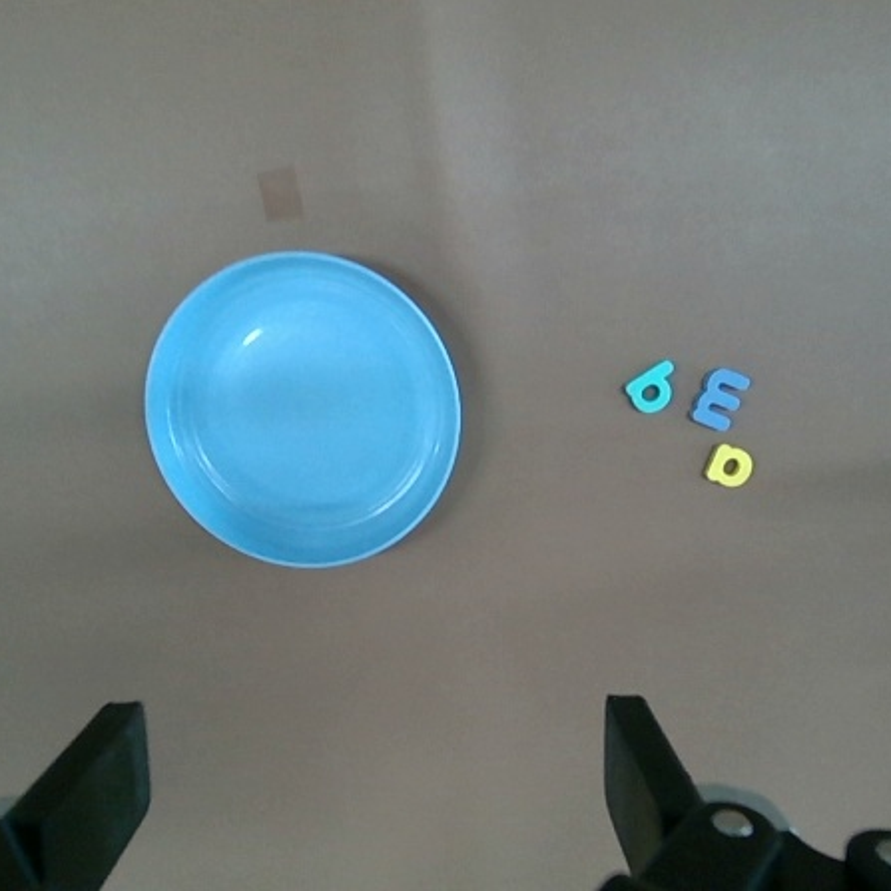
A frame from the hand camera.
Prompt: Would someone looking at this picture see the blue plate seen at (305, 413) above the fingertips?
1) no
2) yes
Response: 2) yes

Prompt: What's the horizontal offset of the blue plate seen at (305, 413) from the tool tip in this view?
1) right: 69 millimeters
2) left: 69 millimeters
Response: 2) left: 69 millimeters

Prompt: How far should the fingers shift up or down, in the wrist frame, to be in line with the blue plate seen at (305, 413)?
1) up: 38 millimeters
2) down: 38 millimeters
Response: 1) up: 38 millimeters

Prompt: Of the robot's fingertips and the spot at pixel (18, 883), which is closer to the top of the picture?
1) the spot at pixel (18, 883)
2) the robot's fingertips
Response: 2) the robot's fingertips

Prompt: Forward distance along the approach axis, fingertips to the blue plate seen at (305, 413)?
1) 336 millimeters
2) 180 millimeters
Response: 1) 336 millimeters

